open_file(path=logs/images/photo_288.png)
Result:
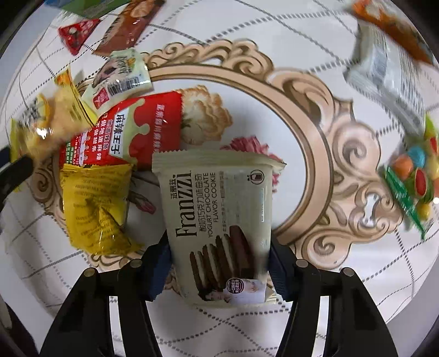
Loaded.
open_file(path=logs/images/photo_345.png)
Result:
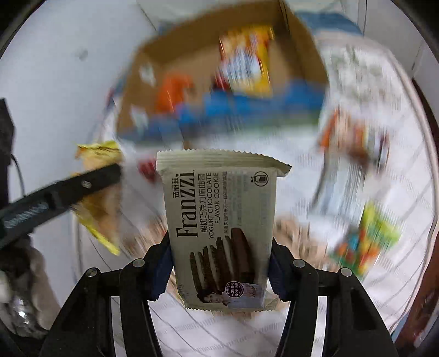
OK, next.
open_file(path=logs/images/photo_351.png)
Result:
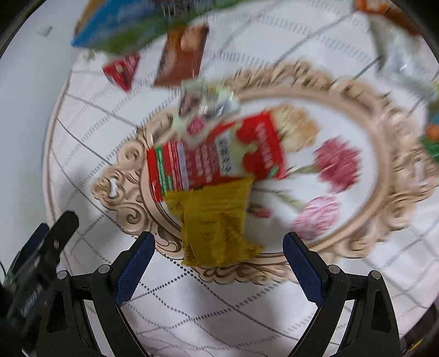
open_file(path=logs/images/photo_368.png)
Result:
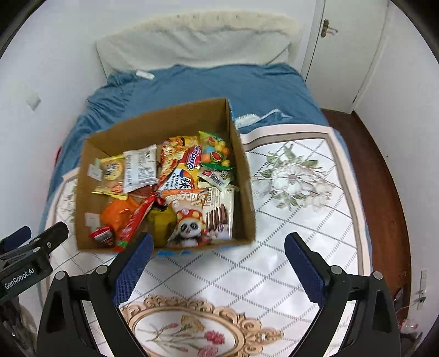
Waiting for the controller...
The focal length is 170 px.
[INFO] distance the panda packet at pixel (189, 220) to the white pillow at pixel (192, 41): 1.20 m.
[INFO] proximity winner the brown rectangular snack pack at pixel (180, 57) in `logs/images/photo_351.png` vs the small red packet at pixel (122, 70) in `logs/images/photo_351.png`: The brown rectangular snack pack.
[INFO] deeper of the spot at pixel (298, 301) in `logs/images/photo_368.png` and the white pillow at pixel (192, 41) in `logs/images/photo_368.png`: The white pillow at pixel (192, 41) in `logs/images/photo_368.png`.
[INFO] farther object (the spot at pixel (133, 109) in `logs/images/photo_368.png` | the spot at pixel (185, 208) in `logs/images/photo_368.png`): The spot at pixel (133, 109) in `logs/images/photo_368.png`.
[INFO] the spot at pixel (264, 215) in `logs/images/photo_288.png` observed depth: 0.08 m.
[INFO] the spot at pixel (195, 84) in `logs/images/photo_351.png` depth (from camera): 0.16 m.
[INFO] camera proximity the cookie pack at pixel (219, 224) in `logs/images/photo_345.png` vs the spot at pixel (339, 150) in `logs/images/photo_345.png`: The cookie pack at pixel (219, 224) in `logs/images/photo_345.png`.
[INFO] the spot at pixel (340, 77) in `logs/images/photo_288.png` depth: 0.09 m.
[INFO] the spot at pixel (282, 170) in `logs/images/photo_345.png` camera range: 0.09 m.
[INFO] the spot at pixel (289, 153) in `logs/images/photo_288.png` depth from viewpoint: 0.11 m.
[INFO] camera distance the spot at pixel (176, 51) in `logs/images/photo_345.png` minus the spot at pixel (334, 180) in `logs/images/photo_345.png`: 0.11 m.
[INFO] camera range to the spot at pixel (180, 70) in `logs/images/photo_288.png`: 0.12 m.
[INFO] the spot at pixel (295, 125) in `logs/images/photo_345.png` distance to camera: 0.24 m.
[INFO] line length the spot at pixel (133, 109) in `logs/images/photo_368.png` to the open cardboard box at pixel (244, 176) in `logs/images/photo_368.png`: 0.85 m.
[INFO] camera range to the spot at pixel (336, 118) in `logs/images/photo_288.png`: 0.09 m.
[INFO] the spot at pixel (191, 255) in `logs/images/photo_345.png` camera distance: 0.10 m.
